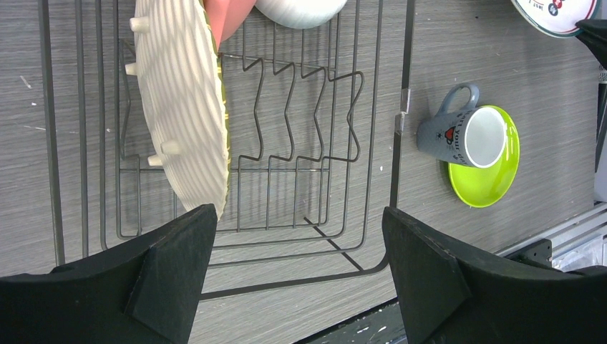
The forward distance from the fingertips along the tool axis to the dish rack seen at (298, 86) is 213mm.
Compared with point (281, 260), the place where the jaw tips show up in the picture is higher.
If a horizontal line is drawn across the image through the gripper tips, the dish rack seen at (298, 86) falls above it.
